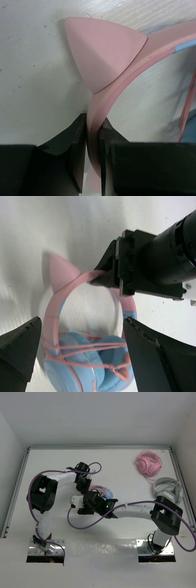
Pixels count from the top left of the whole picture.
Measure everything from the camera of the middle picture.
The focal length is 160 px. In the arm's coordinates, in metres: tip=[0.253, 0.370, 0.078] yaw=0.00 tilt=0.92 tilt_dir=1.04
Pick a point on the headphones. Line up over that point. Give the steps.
Headphones: pixel (86, 357)
Where the gripper would land: (59, 313)
Gap right in the image ≈ 0.021 m
Gap up in the image ≈ -0.048 m
Image right, in the arm's axes = (cos(yaw), sin(yaw)) = (cos(0.00), sin(0.00)) = (1.000, 0.000)
Image up, in the arm's axes = (-sin(yaw), cos(yaw)) = (0.000, 1.000)
Move = gap right × image right + gap up × image up = 0.021 × (1.000, 0.000) + (-0.048) × (0.000, 1.000) = (0.021, -0.048) m
Goal = tip + move = (0.253, 0.370) + (0.021, -0.048) = (0.274, 0.322) m
Distance to move = √(0.021² + (-0.048)²) = 0.052 m
Lined up to begin with (within 0.02 m)? 0.052 ≥ 0.02, so no
